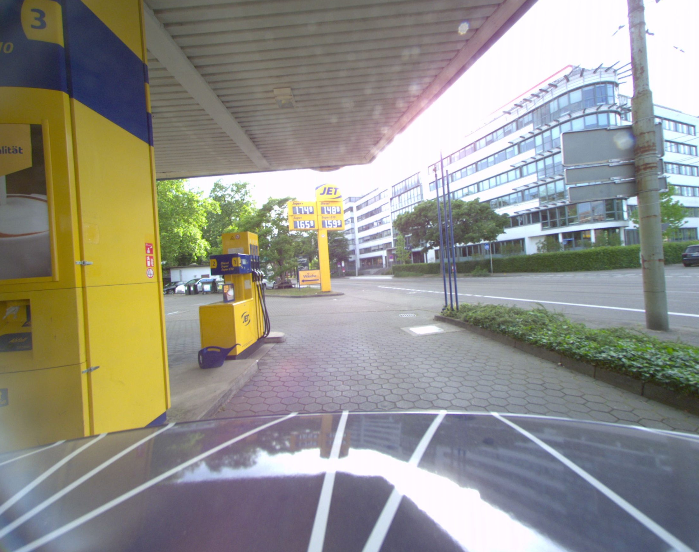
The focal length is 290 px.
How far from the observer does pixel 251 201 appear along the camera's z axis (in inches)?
2351

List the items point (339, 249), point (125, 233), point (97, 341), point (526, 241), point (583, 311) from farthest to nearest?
point (339, 249) > point (526, 241) > point (583, 311) > point (125, 233) > point (97, 341)

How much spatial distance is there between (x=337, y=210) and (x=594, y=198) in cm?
1639

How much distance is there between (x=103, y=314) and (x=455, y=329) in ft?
23.0

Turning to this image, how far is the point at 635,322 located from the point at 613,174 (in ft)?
13.9

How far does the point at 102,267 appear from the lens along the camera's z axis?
2169mm

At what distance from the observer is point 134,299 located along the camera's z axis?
2481 millimetres

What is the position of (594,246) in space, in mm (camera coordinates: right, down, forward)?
(23485, -2860, 27874)

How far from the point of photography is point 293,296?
1952 cm

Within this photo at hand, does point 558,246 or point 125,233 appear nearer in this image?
point 125,233

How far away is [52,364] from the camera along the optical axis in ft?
5.89

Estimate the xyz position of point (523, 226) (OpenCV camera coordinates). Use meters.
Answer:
(22.55, -6.39, 37.60)

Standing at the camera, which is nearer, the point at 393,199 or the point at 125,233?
the point at 125,233

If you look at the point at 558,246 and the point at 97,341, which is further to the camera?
the point at 558,246

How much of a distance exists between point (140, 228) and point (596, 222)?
40435 mm

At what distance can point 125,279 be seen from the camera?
7.87 ft

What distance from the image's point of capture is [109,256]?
2.24 meters

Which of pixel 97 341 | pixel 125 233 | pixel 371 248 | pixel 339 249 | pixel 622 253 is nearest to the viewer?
pixel 97 341

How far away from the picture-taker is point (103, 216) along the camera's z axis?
86.4 inches

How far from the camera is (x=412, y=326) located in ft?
27.5

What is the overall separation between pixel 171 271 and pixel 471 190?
43.6m

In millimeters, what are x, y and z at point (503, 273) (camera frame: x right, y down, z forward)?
(15970, -240, 30179)

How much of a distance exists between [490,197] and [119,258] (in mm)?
46540
